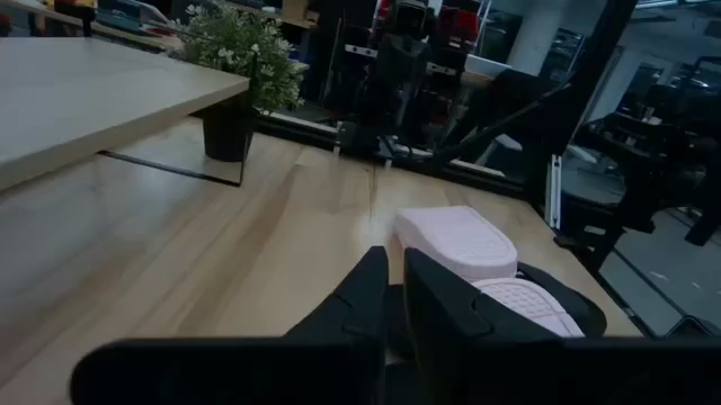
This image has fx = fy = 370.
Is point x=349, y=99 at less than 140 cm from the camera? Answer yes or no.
Yes
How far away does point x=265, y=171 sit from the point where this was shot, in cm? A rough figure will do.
58
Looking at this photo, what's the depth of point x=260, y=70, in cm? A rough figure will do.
50
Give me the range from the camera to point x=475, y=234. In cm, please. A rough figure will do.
36
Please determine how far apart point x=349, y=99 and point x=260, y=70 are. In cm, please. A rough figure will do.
23
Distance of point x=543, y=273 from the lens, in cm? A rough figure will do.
38
